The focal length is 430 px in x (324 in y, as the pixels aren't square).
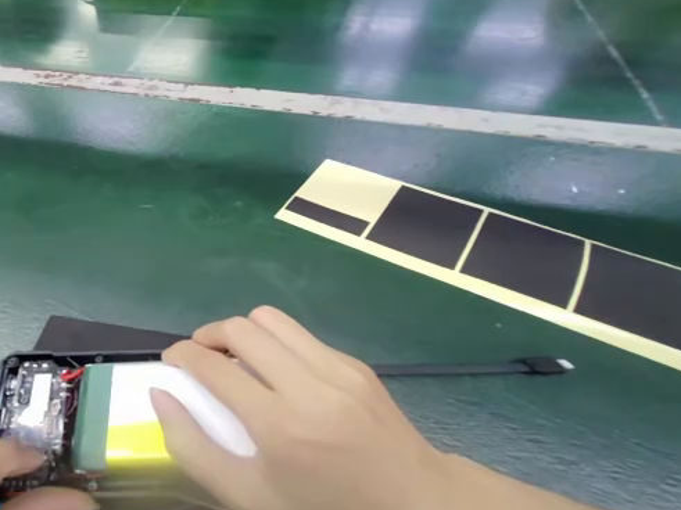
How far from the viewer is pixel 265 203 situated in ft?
1.147

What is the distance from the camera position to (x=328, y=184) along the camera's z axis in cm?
38.1

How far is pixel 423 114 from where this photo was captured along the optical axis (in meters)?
0.472

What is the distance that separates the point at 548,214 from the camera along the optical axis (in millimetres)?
420

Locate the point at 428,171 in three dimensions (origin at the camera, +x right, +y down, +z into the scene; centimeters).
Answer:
(6.8, -9.6, 42.8)

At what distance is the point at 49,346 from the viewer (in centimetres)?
23.5

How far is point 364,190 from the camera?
0.386 metres

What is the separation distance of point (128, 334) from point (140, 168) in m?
0.189

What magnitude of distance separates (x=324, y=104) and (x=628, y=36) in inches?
43.25

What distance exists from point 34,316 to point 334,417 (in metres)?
0.195

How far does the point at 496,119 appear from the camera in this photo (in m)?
0.496

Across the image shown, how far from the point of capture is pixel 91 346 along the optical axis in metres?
0.245

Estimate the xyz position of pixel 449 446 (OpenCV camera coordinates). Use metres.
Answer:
(0.047, 0.130, 0.286)

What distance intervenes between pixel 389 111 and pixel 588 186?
0.173 meters

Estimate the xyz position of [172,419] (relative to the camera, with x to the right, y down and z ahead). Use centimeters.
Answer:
(-6.7, 9.2, 18.0)

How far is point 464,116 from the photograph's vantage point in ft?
1.595
